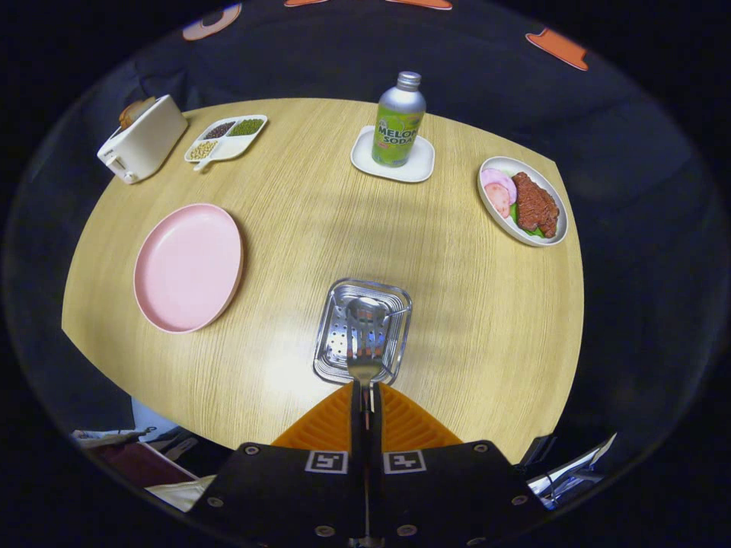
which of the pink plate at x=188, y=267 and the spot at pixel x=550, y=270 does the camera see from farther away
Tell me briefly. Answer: The spot at pixel x=550, y=270, I'd say.
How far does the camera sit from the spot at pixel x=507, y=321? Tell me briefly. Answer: About 0.311 m from the camera.
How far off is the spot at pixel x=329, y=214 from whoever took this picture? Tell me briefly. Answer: The spot at pixel x=329, y=214 sits about 0.343 m away.
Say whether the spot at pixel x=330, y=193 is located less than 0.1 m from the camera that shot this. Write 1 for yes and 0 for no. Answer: 0
